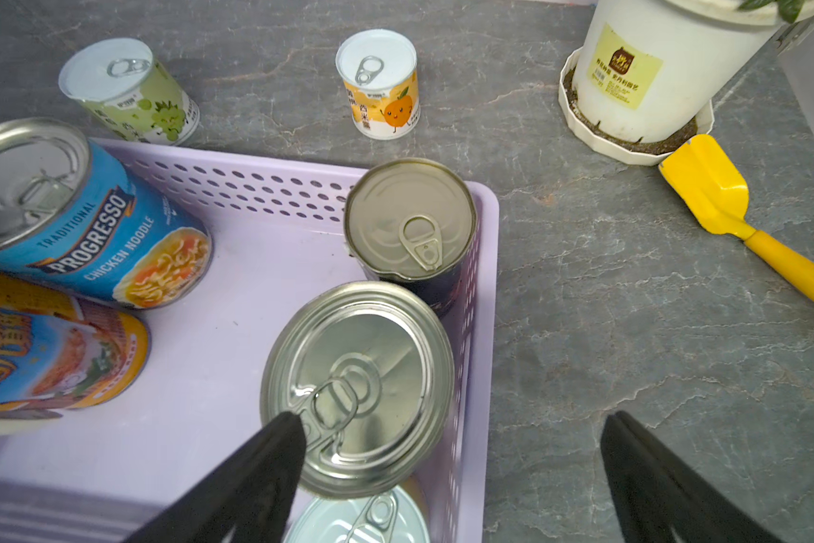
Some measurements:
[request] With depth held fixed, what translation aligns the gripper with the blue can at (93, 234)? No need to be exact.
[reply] Go 22 centimeters left and 1 centimeter up.
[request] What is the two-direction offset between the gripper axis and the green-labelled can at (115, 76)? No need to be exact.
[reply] You'd move 30 centimeters left and 9 centimeters up.
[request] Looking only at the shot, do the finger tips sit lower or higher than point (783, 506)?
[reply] The finger tips are higher in the shot.
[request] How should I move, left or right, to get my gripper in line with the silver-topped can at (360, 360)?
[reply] It's left for the silver-topped can at (360, 360).
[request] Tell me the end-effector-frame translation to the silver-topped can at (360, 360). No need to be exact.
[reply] Move the gripper 4 centimeters left, 2 centimeters down and 5 centimeters forward.
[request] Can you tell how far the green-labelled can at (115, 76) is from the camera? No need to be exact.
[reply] That's 28 centimeters.
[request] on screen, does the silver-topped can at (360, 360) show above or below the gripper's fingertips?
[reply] In the 2D image, the silver-topped can at (360, 360) is above the gripper's fingertips.
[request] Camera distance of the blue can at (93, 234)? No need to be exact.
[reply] The depth is 19 centimeters.
